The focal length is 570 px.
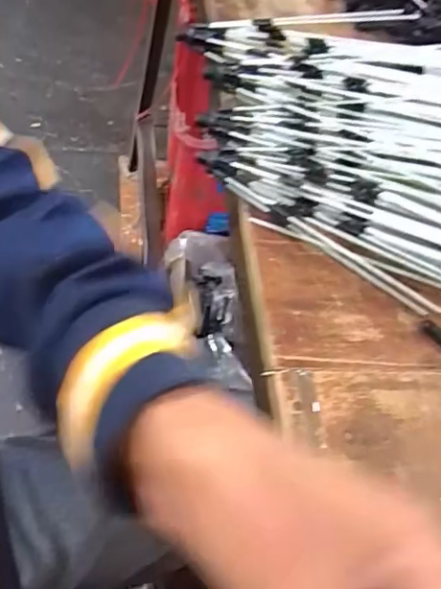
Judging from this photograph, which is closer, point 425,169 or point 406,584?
point 406,584

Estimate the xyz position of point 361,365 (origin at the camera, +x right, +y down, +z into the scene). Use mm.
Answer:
(106, 53, 448)

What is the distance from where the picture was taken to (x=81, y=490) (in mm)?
440

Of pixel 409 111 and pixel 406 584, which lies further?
pixel 409 111

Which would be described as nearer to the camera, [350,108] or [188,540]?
[188,540]

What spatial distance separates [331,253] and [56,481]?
29.0 cm

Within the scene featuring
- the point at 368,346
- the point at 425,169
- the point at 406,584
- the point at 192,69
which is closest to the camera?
the point at 406,584

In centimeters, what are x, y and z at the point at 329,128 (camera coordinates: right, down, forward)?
(9.6, -15.1, 51.6)

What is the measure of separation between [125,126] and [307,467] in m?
1.46

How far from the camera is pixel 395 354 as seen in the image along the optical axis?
1.514 ft

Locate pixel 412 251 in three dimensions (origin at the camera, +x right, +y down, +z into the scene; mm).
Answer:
(151, -35, 468)

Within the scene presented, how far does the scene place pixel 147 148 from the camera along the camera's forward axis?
1.33 m

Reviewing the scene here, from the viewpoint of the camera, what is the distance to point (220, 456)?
181 mm

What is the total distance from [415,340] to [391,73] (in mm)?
267

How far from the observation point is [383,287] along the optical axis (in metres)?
0.49

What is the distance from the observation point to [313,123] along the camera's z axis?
51.8 cm

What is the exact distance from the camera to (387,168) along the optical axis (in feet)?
1.65

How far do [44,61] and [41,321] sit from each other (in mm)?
1632

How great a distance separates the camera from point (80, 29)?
172.2 centimetres

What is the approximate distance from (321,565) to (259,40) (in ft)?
1.71

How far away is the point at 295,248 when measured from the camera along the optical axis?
0.49 m

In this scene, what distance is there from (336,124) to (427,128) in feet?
0.28

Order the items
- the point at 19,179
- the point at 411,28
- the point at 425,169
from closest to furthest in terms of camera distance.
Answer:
the point at 19,179
the point at 425,169
the point at 411,28
